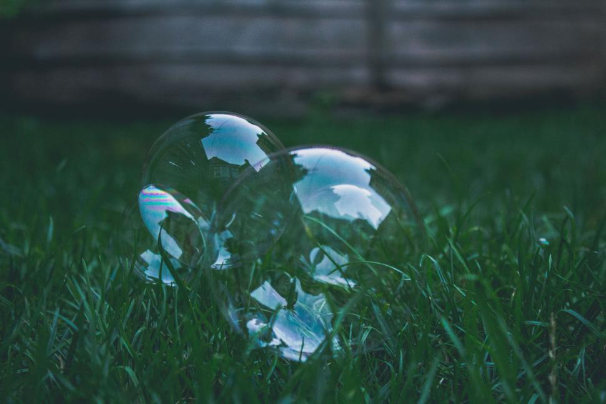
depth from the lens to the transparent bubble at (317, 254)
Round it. 40cm
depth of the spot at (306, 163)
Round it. 40cm
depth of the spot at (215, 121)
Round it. 40cm
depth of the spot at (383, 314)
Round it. 37cm
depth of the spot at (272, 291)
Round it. 38cm
